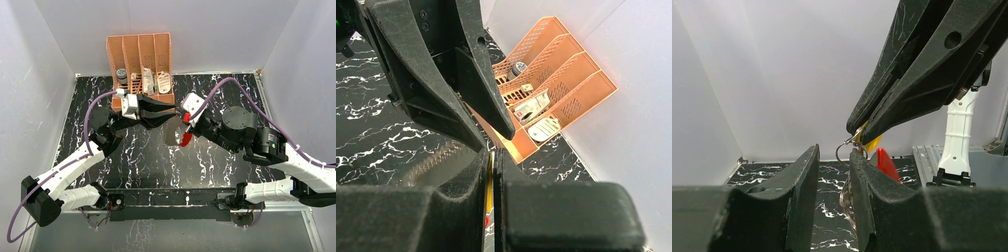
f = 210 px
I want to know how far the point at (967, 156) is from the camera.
I'd estimate 18.1 inches.
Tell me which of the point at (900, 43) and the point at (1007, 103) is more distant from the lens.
I think the point at (1007, 103).
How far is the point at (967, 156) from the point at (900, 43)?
Approximately 16.8 inches.
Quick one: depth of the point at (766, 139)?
I'd estimate 34.4 inches.
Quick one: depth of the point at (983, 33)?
I'd estimate 4.8 inches.
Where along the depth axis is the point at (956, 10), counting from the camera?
4.5 inches, roughly.
